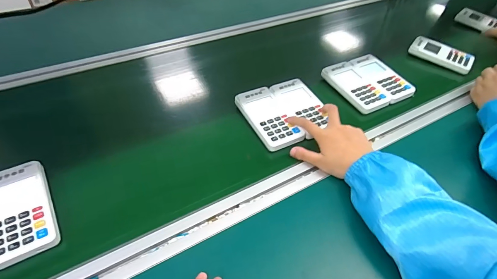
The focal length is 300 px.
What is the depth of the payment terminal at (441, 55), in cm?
72.2
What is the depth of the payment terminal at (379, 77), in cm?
64.1
